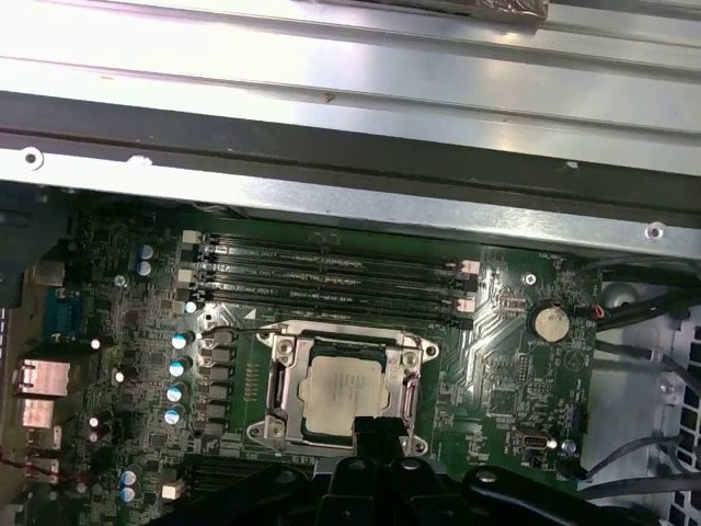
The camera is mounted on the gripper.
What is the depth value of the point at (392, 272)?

248 millimetres

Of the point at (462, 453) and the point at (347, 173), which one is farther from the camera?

the point at (462, 453)

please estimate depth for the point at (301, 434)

244 millimetres

